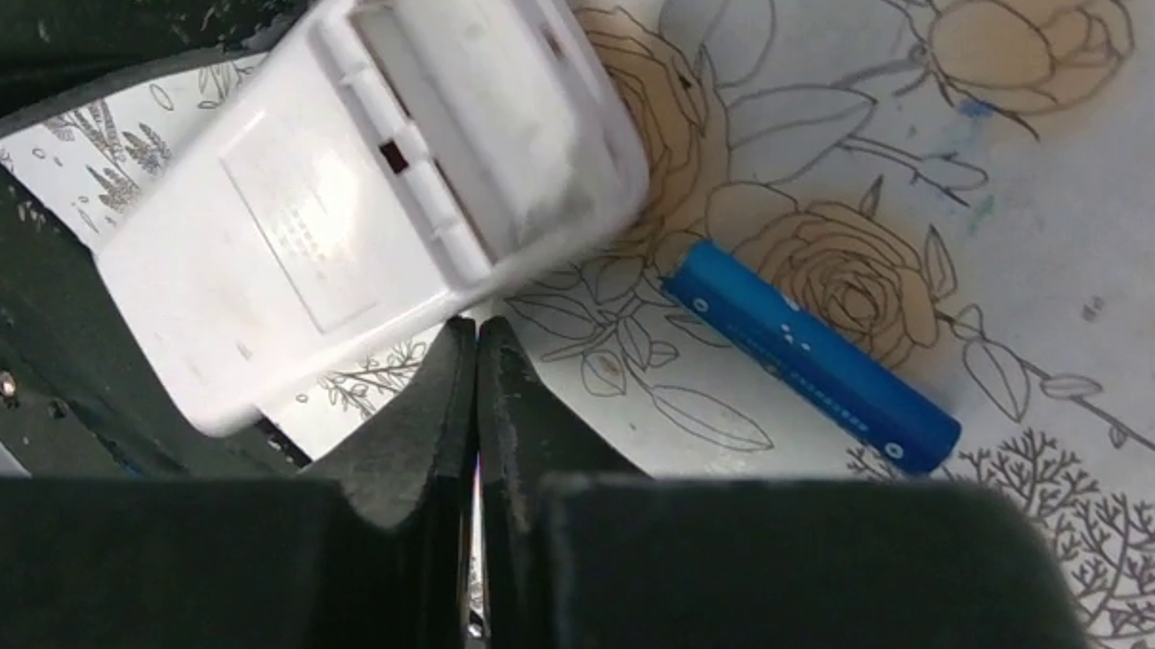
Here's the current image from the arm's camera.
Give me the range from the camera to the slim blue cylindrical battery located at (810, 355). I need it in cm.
about 11.1 cm
